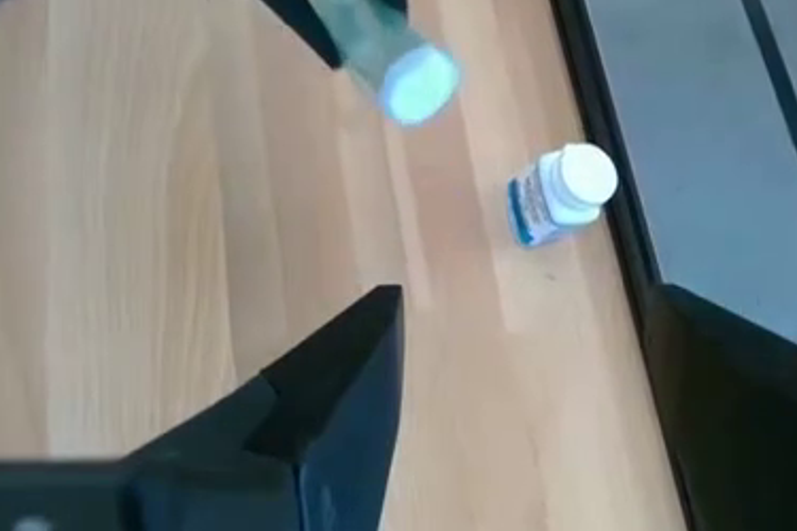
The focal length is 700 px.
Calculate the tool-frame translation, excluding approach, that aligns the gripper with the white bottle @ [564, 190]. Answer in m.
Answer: right 0.057 m; down 0.088 m
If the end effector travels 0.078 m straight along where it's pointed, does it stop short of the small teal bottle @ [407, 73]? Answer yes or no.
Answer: yes
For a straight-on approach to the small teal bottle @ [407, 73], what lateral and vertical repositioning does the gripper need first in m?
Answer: left 0.025 m; up 0.017 m
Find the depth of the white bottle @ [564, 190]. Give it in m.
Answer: approximately 0.424 m
